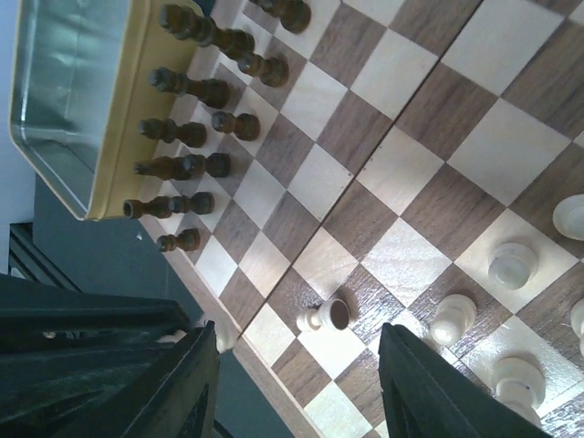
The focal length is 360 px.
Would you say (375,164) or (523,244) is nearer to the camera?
(523,244)

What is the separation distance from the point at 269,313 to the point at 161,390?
0.510 feet

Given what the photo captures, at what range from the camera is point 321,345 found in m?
0.193

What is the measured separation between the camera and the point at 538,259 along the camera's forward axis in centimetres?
13.3

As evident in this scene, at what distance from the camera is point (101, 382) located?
0.335 feet

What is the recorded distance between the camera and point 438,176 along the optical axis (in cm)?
15.1

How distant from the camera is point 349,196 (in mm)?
176

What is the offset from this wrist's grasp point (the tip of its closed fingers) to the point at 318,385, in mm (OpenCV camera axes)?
(14, 59, 102)

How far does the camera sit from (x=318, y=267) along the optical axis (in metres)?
0.190

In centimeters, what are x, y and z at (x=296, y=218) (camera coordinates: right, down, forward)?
(0.4, -0.1, 19.6)

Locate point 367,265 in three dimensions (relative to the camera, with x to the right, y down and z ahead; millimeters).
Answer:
(38, 22, 174)

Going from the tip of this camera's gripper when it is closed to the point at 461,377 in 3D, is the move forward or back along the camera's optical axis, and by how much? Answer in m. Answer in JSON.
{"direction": "back", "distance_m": 0.033}

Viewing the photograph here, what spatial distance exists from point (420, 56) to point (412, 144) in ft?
0.122

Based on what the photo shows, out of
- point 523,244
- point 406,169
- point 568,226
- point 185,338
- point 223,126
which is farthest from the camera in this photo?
point 223,126

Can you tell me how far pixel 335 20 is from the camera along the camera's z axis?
0.173 metres

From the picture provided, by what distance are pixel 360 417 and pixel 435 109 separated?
155mm

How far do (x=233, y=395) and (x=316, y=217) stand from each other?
173mm

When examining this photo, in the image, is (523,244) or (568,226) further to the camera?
(523,244)

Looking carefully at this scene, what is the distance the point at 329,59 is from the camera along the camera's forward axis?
176 millimetres

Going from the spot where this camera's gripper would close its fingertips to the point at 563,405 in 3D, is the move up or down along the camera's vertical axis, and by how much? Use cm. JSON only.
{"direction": "down", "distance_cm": 3.6}

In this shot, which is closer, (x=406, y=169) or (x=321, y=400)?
(x=406, y=169)

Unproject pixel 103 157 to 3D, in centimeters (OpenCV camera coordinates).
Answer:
(-13.2, -4.5, 25.4)

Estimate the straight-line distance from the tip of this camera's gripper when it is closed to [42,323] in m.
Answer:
0.082

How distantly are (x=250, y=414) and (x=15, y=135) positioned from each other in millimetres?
349

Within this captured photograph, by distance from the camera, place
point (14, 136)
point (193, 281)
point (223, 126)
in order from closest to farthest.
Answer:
1. point (223, 126)
2. point (193, 281)
3. point (14, 136)

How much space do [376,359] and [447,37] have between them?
0.148 m

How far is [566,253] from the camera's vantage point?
0.420 feet
